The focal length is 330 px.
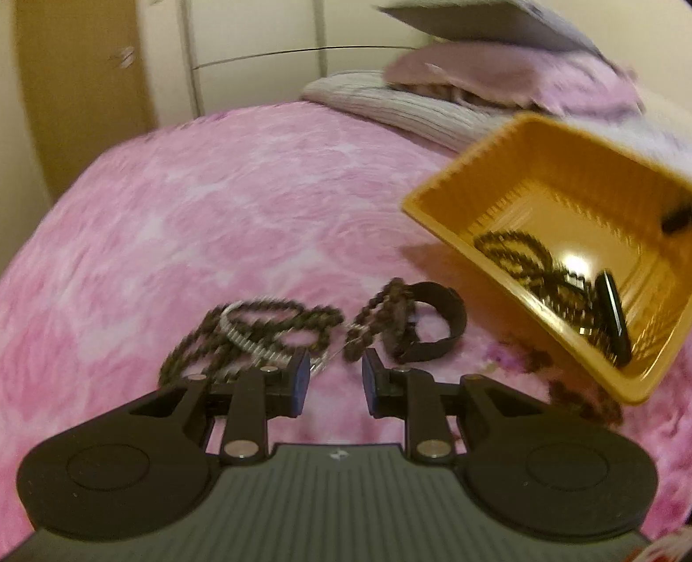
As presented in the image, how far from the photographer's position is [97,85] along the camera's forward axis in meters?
1.266

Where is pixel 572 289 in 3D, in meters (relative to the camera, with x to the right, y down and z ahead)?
(0.177, 0.008, 0.212)

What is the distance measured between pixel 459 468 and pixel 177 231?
15.94 inches

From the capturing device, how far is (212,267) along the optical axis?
304 mm

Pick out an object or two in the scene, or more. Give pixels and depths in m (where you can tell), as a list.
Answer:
- door (83,84)
- black watch (435,322): 0.232 m

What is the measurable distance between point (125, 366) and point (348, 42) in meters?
2.346

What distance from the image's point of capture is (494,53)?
47.3 centimetres

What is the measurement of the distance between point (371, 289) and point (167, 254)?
0.228 m

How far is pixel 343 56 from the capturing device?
186.2 centimetres

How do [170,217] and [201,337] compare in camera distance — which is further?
[170,217]

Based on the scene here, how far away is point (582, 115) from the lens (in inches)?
19.99

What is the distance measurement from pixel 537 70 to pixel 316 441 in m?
0.621

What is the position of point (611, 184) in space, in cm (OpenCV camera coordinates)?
(26.3, -9.3, 23.4)

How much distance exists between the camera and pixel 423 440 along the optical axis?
6.4 cm

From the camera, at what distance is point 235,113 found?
1014 millimetres

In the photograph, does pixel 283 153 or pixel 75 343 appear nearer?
pixel 75 343

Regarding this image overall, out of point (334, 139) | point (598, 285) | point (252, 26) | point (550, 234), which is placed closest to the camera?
point (598, 285)

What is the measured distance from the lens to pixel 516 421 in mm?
65
